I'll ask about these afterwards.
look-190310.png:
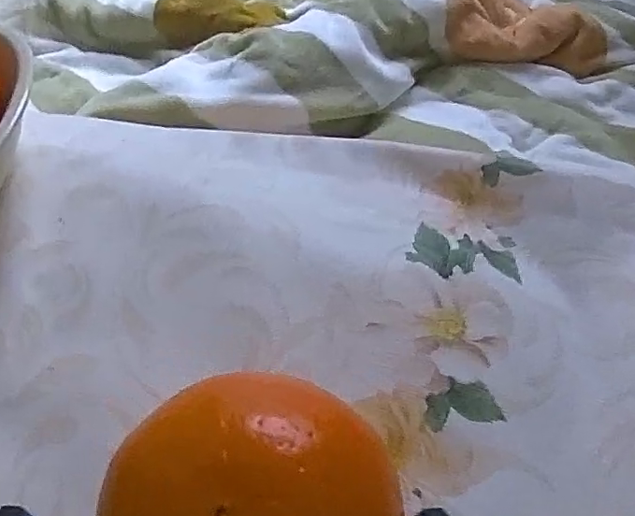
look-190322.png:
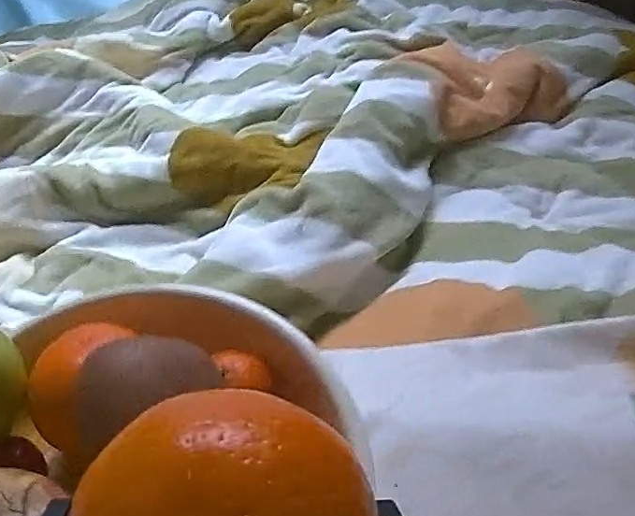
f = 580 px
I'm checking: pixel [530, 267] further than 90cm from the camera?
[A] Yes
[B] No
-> B
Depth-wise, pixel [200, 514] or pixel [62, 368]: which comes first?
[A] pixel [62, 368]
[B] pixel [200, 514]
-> B
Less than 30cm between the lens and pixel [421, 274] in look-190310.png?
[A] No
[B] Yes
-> B
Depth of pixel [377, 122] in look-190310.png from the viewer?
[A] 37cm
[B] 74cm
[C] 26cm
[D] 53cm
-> D
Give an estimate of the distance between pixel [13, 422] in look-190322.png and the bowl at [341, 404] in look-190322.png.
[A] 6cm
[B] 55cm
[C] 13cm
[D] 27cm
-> C
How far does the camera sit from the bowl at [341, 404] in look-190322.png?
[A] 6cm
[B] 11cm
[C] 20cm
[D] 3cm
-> C
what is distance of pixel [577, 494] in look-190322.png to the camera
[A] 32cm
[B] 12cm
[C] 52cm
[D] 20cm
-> D
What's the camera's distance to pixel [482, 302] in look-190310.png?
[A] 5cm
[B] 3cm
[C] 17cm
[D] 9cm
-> C
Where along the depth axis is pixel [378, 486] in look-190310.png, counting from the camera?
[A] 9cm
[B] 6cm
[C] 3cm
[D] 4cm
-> A
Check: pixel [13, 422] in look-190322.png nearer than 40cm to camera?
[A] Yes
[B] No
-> A
